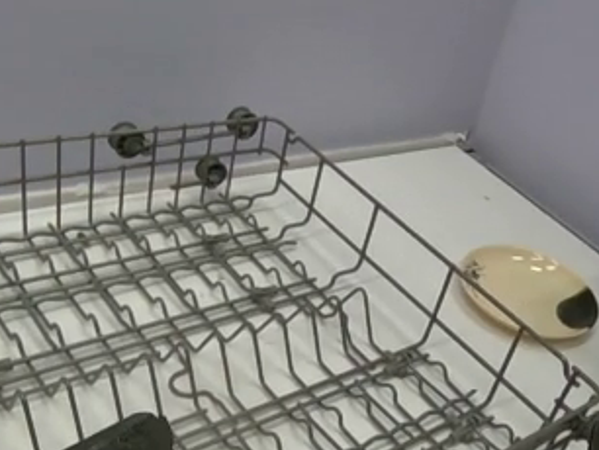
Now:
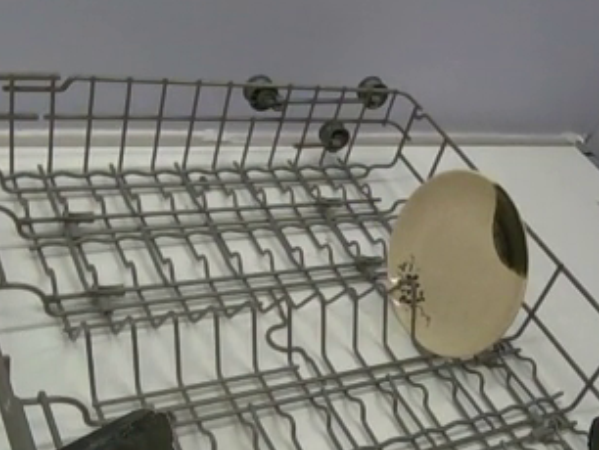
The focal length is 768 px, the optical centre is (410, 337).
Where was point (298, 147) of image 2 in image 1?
[175, 188]
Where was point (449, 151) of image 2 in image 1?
[327, 170]
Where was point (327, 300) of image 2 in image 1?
[227, 337]
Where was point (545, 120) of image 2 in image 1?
[421, 124]
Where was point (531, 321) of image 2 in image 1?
[434, 325]
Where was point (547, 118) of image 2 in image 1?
[423, 122]
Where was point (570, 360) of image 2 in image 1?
[478, 357]
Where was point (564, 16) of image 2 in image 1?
[422, 21]
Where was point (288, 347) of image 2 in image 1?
[193, 392]
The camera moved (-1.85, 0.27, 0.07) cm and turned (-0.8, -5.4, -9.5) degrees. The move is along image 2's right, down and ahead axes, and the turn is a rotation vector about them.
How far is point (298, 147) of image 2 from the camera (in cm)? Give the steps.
Match in image 1: (175, 188)
Lens distortion: small
Without the rotation = (175, 188) rotated by (0.8, 5.4, 9.5) degrees = (279, 150)
Shift in x = 279 - 298 = -19 px
Pixels from centre = 279 - 410 = -131 px
Depth = (focal length × move right - pixels from centre × move ahead) / shift = (768 × (-1.85) - (-131) × 0.07) / (-19) = (-1420.8 - (-9.17)) / (-19) = -1411.63 / (-19) = 74.3 cm
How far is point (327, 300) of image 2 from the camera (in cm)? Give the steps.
Match in image 1: (227, 337)
Lens distortion: small
Without the rotation = (227, 337) rotated by (0.8, 5.4, 9.5) degrees = (305, 303)
Shift in x = 305 - 327 = -22 px
Pixels from centre = 305 - 410 = -105 px
Depth = (focal length × move right - pixels from centre × move ahead) / shift = (768 × (-1.85) - (-105) × 0.07) / (-22) = (-1420.8 - (-7.35)) / (-22) = -1413.45 / (-22) = 64.2 cm
